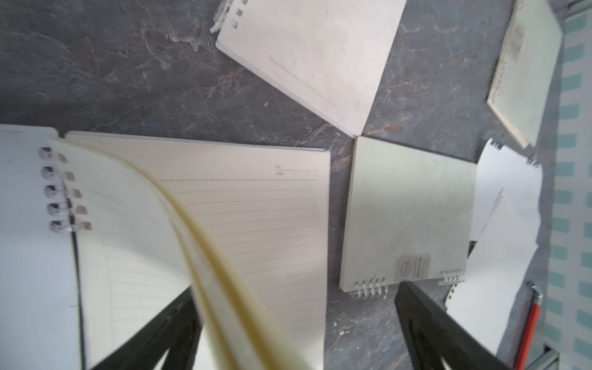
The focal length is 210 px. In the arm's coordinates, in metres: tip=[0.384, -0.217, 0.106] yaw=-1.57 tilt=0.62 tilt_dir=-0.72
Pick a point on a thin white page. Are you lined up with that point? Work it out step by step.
Thin white page: at (256, 191)
Going straight down, the gripper lands at: (254, 241)
Error right in the picture ≈ 0.001 m
Error up in the picture ≈ 0.039 m
Picture right, in the arm's axes = (cos(yaw), sin(yaw)) = (cos(-1.57), sin(-1.57)) = (0.001, -1.000)
Picture up, in the arm's axes = (-sin(yaw), cos(yaw)) = (1.000, 0.001)
Move = error right * picture right + error up * picture up = 0.001 * (0.001, -1.000) + 0.039 * (1.000, 0.001) = (0.039, -0.001) m
Target = tip + move = (0.384, -0.217) + (0.039, -0.001) = (0.423, -0.218) m
Distance to move = sqrt(0.039^2 + (-0.001)^2) = 0.039 m
Lined up (within 0.02 m)? 0.039 >= 0.02, so no
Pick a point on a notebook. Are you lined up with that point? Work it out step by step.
Notebook: at (315, 47)
Going straight down, the gripper lands at: (254, 241)
Error right in the picture ≈ 0.055 m
Error up in the picture ≈ 0.161 m
Picture right, in the arm's axes = (cos(yaw), sin(yaw)) = (cos(-1.57), sin(-1.57)) = (0.001, -1.000)
Picture up, in the arm's axes = (-sin(yaw), cos(yaw)) = (1.000, 0.001)
Move = error right * picture right + error up * picture up = 0.055 * (0.001, -1.000) + 0.161 * (1.000, 0.001) = (0.161, -0.055) m
Target = tip + move = (0.384, -0.217) + (0.161, -0.055) = (0.545, -0.272) m
Distance to move = sqrt(0.161^2 + (-0.055)^2) = 0.170 m
Lined up (within 0.02 m)? 0.170 >= 0.02, so no
